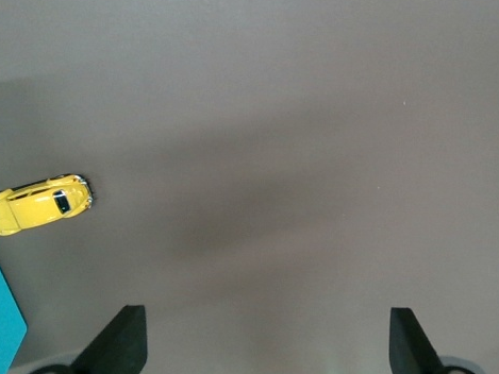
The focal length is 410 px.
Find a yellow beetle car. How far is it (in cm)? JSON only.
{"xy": [35, 204], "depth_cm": 43.7}
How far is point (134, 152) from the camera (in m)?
0.472
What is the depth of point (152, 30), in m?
0.441
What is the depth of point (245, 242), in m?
0.530
